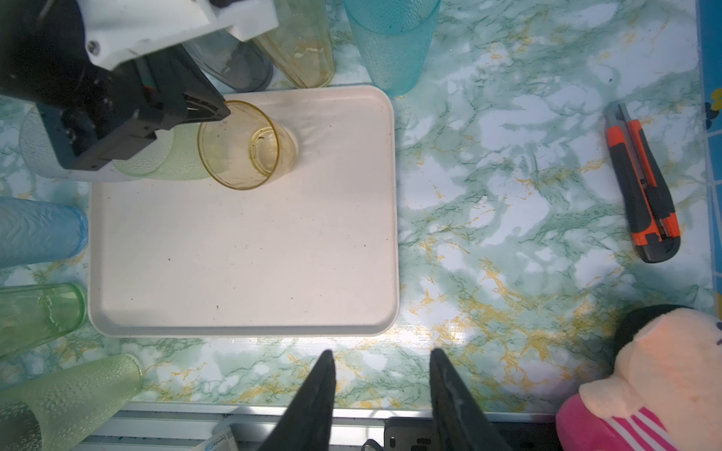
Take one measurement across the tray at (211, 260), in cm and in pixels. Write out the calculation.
Actual size ≈ 38.7 cm
Edge pixels: (89, 213), (396, 210)
Size in the image = sqrt((396 - 89)^2 + (213 - 210)^2) = 307 px
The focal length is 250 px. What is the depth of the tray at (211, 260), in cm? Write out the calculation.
Depth = focal length * actual size / size in the image = 250 * 38.7 / 307 = 31.5 cm
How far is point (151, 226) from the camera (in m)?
0.32
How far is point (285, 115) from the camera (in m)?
0.31
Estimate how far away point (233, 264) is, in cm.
30.8
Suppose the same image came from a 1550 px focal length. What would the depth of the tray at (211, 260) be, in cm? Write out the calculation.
Depth = focal length * actual size / size in the image = 1550 * 38.7 / 307 = 195.4 cm
